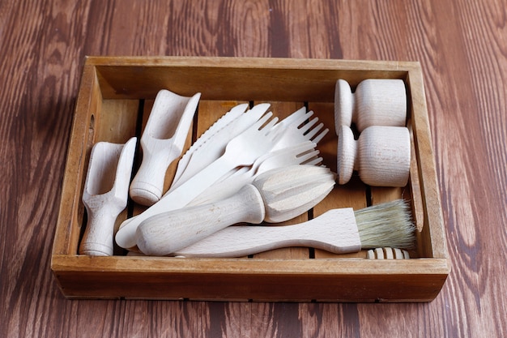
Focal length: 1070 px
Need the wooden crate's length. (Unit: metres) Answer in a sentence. The longest visible dimension of the wooden crate is 0.310m.
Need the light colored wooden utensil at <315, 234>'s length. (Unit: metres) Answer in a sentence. The longest visible dimension of the light colored wooden utensil at <315, 234> is 0.200m.
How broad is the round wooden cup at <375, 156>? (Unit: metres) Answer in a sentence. For the round wooden cup at <375, 156>, the width is 0.051m.
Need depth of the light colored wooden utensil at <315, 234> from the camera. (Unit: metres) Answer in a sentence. As far as I can tell, the light colored wooden utensil at <315, 234> is 0.882m from the camera.
